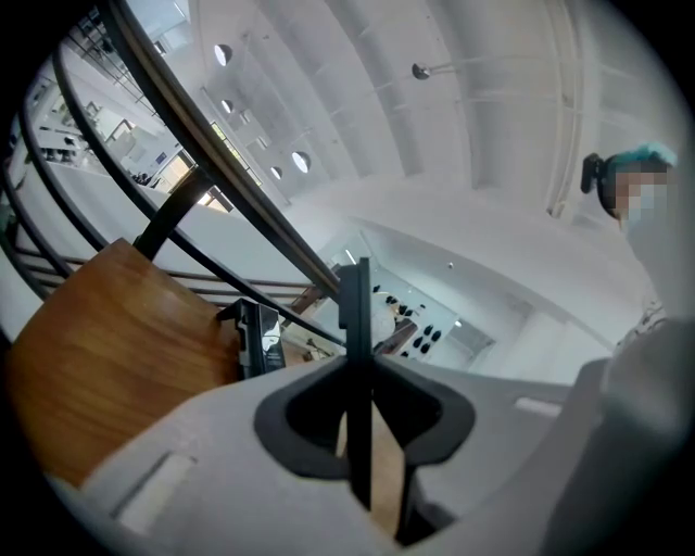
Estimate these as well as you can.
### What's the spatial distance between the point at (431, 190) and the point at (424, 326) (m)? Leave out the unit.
3.18

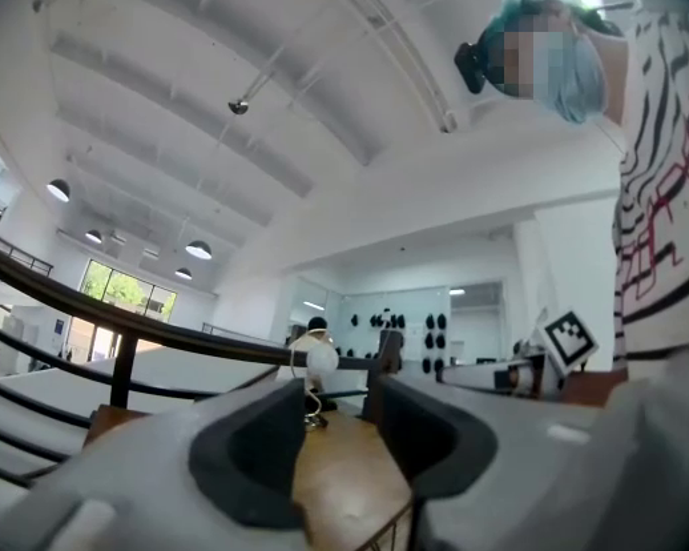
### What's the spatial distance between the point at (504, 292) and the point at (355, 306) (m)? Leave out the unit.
3.41

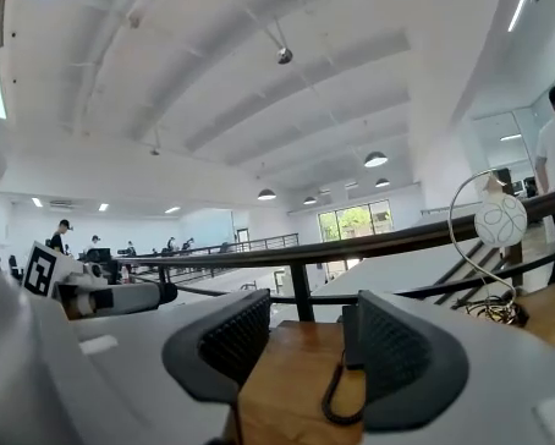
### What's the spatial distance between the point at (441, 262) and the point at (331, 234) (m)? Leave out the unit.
4.72

